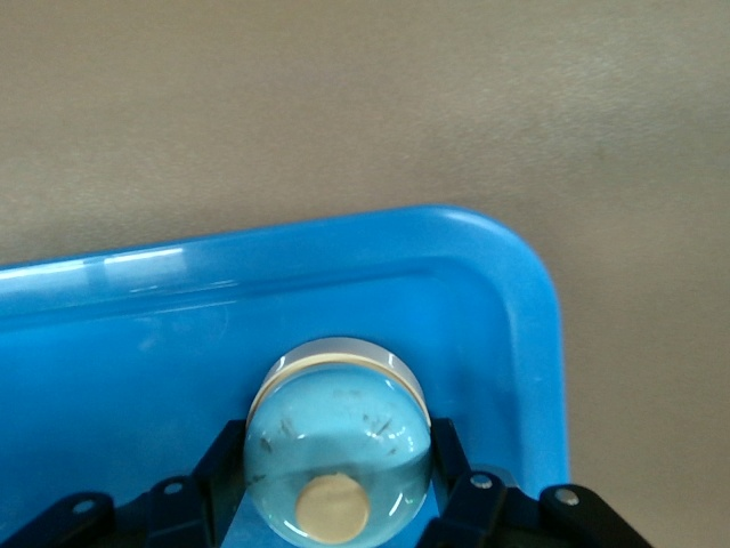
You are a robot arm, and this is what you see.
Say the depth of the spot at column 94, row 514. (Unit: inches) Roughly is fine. 4in
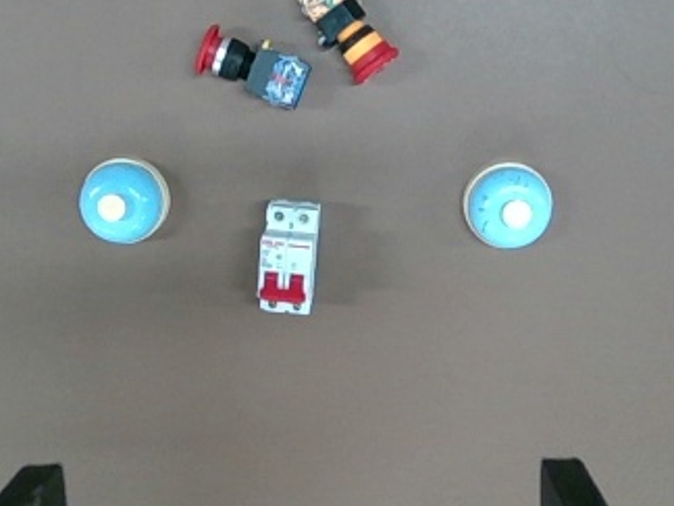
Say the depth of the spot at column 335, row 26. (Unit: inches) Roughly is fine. 22in
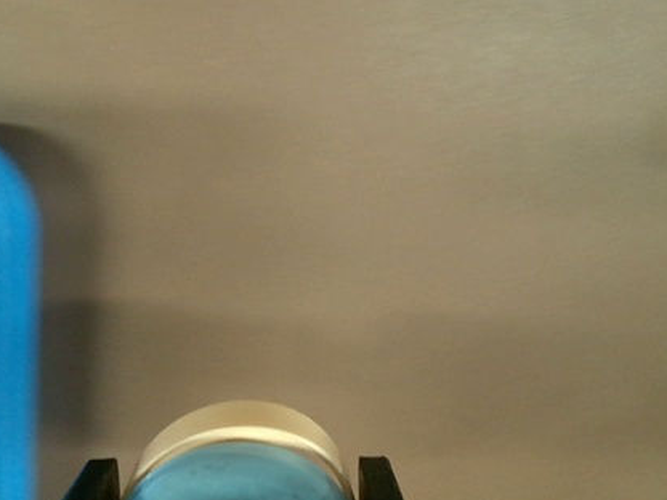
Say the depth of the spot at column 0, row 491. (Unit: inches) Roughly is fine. 9in
